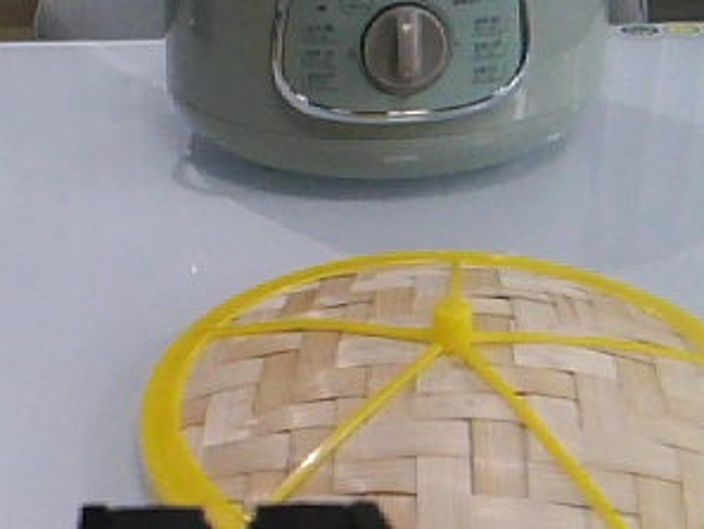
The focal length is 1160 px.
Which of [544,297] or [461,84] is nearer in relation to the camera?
[544,297]

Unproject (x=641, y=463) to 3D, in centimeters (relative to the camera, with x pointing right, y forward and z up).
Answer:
(8.8, 37.1, -6.1)

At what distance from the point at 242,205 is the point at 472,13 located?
0.151 meters

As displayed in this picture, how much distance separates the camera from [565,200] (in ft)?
2.006

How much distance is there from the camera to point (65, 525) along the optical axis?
1.251 ft

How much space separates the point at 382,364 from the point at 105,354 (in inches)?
5.30

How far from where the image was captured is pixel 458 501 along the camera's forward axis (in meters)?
0.351

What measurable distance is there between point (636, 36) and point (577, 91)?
0.863 feet

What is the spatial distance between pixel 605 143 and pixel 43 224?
0.317 meters

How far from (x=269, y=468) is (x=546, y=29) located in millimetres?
306

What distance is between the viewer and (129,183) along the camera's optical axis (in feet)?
2.080

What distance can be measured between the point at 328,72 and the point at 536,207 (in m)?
0.129

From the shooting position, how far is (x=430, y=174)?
605mm

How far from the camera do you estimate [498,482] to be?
357 millimetres

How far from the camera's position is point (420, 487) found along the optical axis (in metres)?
0.355

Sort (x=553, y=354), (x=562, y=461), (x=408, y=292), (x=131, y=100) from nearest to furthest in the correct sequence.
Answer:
(x=562, y=461), (x=553, y=354), (x=408, y=292), (x=131, y=100)

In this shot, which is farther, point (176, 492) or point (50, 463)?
point (50, 463)

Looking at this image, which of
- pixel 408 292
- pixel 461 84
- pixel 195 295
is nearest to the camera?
pixel 408 292

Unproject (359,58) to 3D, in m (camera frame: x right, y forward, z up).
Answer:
(0.003, 0.556, 0.097)

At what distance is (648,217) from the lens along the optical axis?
595 mm

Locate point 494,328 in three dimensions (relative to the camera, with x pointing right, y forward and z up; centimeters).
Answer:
(5.0, 42.0, -2.3)

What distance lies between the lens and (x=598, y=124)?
0.706 meters

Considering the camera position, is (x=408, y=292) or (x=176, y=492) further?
(x=408, y=292)
